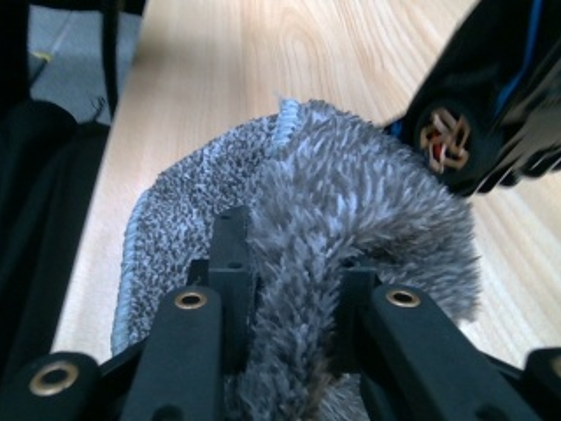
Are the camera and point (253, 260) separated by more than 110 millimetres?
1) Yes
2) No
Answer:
2)
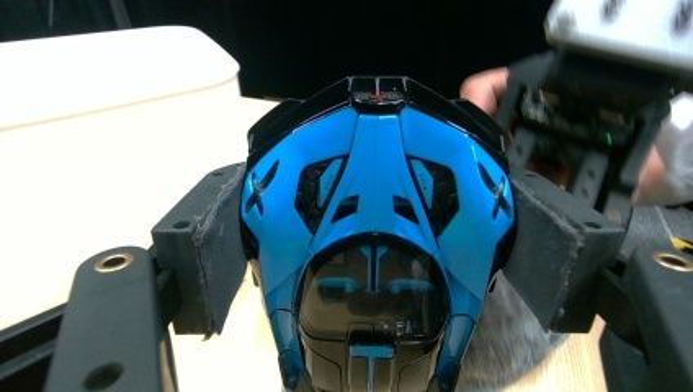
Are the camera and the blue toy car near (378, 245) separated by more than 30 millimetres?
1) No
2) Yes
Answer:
2)
